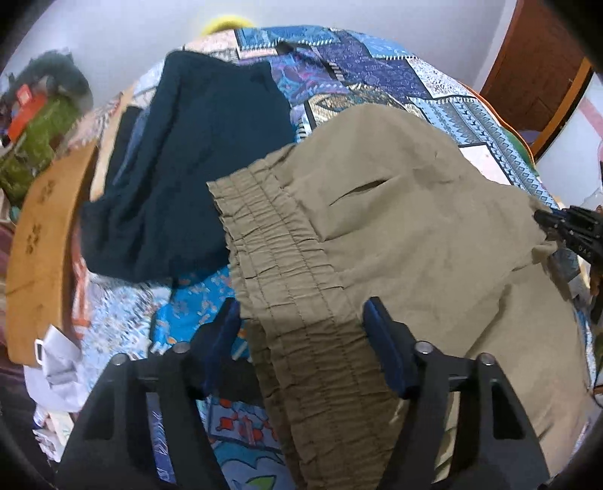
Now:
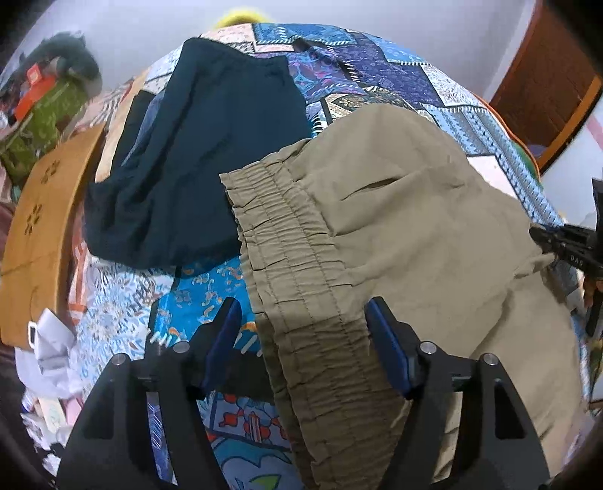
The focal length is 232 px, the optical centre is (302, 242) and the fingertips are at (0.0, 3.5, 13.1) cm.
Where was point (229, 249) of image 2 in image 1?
[222, 258]
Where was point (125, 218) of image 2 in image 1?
[118, 235]
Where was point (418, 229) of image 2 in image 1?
[409, 229]
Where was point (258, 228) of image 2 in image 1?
[248, 237]
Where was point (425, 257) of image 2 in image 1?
[417, 256]
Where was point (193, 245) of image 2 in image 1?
[186, 255]
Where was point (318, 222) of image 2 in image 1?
[307, 228]
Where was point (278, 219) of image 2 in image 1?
[267, 227]
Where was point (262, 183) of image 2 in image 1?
[250, 191]
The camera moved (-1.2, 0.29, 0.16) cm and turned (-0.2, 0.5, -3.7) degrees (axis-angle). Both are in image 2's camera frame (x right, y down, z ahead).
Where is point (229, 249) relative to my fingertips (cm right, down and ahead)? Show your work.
Match in image 1: (222, 258)
Lens distortion: too large to triangulate
Depth ≈ 20.8 cm
Right of the camera ≈ -6.8 cm
Down from the camera ≈ 0.6 cm
From the fingertips = (right, down, depth) − fingertips = (-6.8, 0.6, 20.8) − (0.0, 3.5, 13.1) = (-6.8, -2.9, 7.7) cm
If I closed now, would that point be between the fingertips? no
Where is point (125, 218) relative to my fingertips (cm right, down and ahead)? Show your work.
Match in image 1: (118, 235)
Lens distortion: too large to triangulate
Depth ≈ 17.0 cm
Right of the camera ≈ -16.7 cm
Down from the camera ≈ -2.3 cm
From the fingertips = (right, down, depth) − fingertips = (-16.7, -2.3, 17.0) − (0.0, 3.5, 13.1) = (-16.7, -5.8, 3.9) cm
If I closed now, would that point be between the fingertips? no
